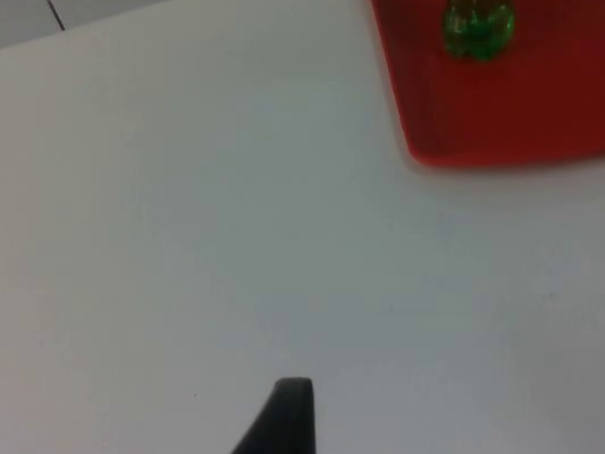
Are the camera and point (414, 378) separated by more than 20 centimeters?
yes

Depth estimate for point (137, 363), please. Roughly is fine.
It's about 47 centimeters away.

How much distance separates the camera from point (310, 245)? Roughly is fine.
Depth: 51 centimeters.

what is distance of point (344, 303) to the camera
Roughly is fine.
Point (344, 303) sits about 47 centimeters away.

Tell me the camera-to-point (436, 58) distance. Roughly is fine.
Looks like 62 centimeters.

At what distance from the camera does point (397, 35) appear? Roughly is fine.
I'd estimate 64 centimeters.

